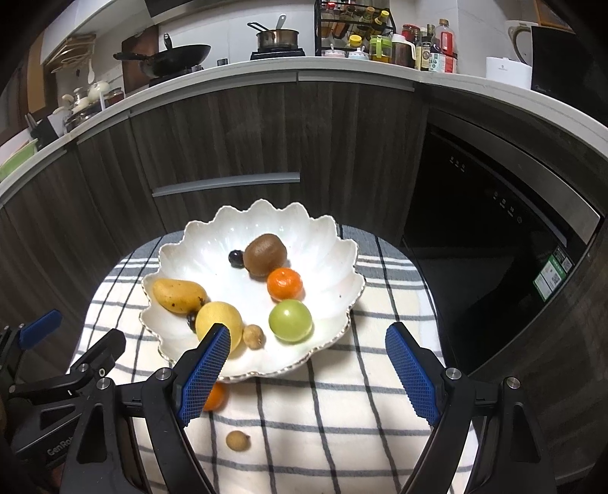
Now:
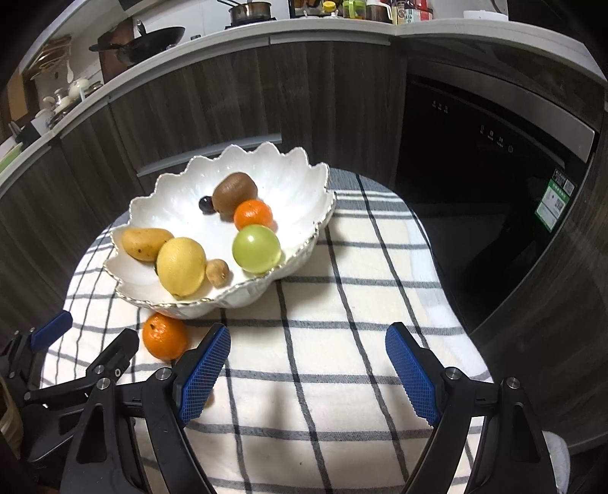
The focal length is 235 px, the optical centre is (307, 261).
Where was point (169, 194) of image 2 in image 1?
[198, 245]
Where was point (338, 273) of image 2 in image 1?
[358, 342]
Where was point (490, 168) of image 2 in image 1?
[497, 234]
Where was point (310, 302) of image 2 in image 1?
[334, 367]
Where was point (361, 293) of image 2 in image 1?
[376, 361]
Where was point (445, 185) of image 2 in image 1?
[454, 240]
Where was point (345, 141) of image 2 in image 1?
[361, 185]
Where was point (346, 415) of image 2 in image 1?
[359, 458]
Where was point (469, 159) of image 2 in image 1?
[479, 220]
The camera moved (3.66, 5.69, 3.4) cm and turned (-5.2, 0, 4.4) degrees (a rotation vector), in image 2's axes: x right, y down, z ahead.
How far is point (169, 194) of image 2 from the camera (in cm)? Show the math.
Match in image 1: (198, 245)
Lens distortion: too large to triangulate
Depth by eye ≈ 30.9 cm
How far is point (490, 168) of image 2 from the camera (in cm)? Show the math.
Match in image 1: (497, 234)
Lens distortion: too large to triangulate
Depth by eye ≈ 31.6 cm
